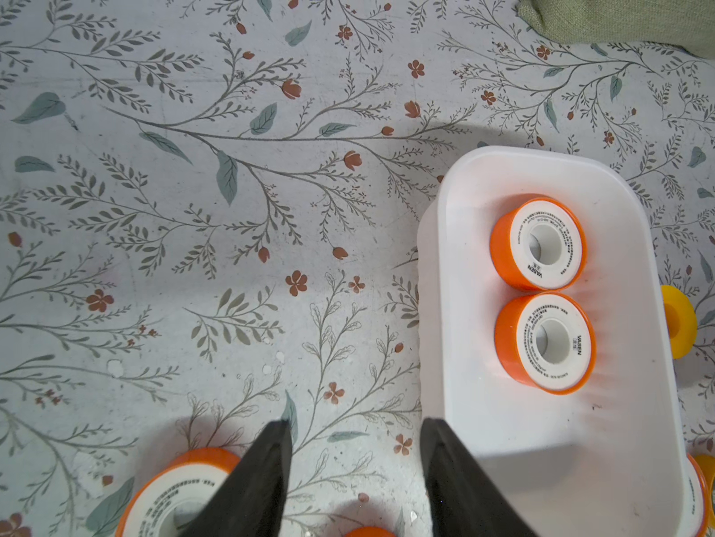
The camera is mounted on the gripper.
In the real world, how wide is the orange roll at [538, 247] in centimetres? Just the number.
7.4
